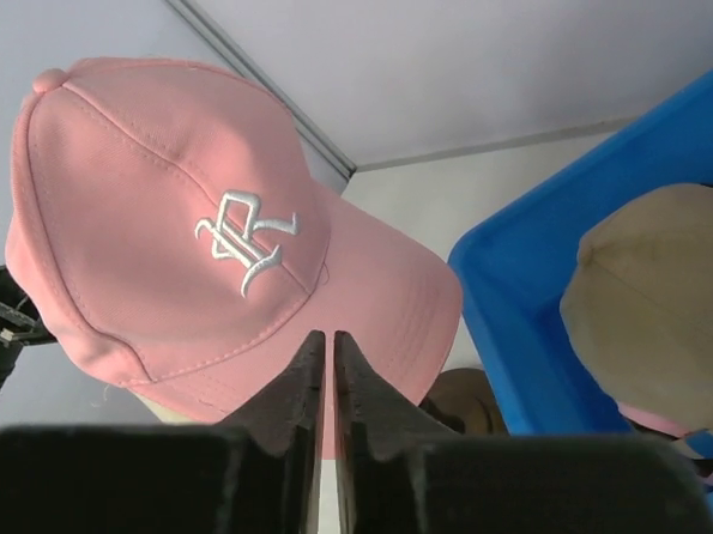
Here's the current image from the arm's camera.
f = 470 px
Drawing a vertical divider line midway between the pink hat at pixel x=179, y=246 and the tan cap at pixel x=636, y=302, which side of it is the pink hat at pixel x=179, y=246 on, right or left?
left
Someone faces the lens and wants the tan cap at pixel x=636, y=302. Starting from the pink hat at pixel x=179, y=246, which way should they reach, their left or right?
left
